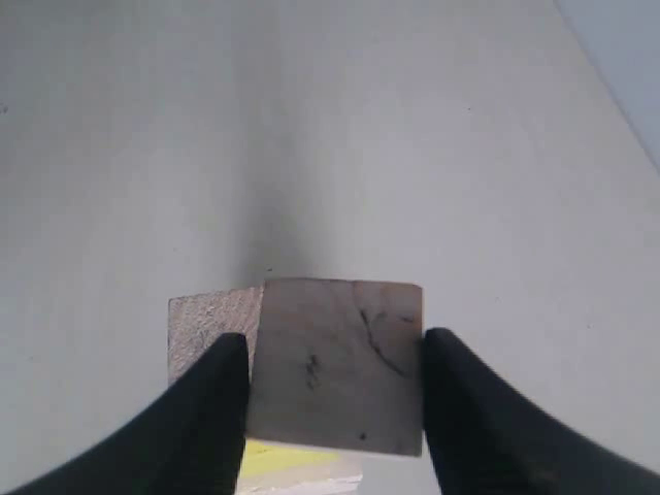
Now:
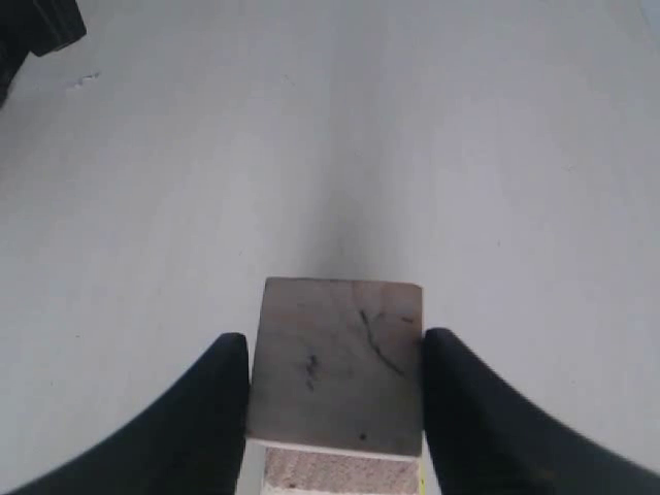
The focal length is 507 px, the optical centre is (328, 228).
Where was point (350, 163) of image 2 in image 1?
[265, 146]
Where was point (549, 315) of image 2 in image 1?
[468, 244]
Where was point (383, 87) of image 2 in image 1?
[285, 67]
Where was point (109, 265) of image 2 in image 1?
[51, 289]
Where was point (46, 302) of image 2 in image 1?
out of view
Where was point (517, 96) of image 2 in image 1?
[412, 51]
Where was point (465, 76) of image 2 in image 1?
[362, 42]
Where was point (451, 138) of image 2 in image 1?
[357, 103]
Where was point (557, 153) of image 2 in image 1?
[456, 96]
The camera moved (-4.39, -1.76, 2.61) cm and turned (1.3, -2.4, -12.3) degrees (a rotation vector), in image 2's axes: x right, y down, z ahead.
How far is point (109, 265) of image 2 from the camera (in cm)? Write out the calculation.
Match in image 1: (51, 289)
Lens distortion: small
Corrected for the turn = (51, 289) rotated by (-1.3, 2.4, 12.3) degrees = (70, 242)
Parallax in x = 70 - 109 = -39 px
Pixels from centre = 70 - 328 = -258 px
Depth = (focal length * move right - pixels from centre * move ahead) / parallax = (507 * (-4.39) - (-258) * 2.61) / (-39) = (-2225.73 - (-673.38)) / (-39) = -1552.35 / (-39) = 39.8 cm
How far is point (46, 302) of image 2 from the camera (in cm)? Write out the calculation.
Match in image 1: out of view, so can't triangulate
Depth: about 38.8 cm
